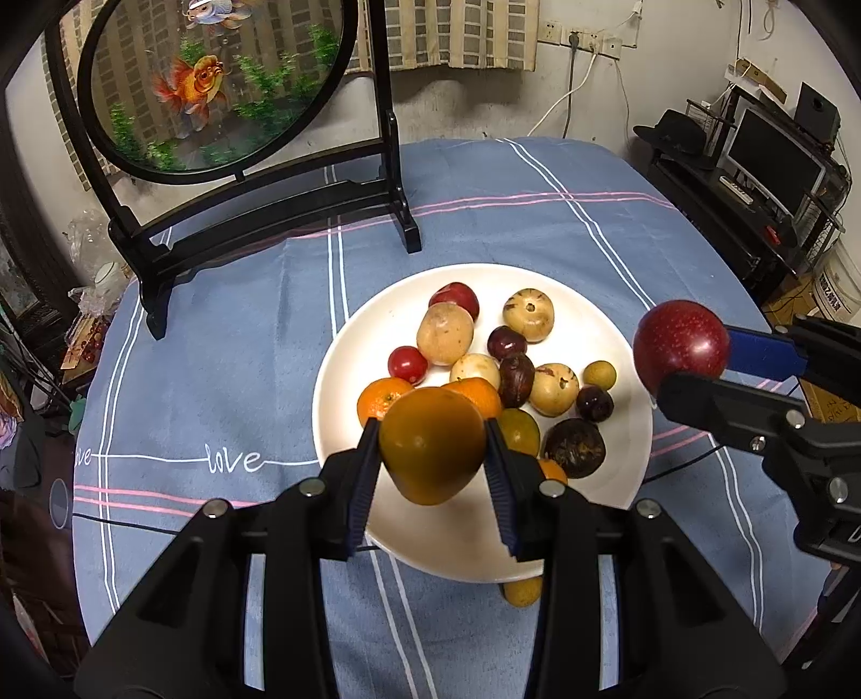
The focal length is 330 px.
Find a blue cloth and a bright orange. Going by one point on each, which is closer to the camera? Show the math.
Blue cloth: pixel (198, 413), depth ≈ 24.8 cm
Bright orange: pixel (378, 397), depth ≈ 21.4 cm
Depths: 21.4 < 24.8
Closer: bright orange
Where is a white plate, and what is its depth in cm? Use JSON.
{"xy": [450, 540], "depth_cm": 18.9}
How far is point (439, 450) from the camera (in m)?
0.097
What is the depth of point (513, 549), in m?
0.067
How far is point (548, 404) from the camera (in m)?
0.224
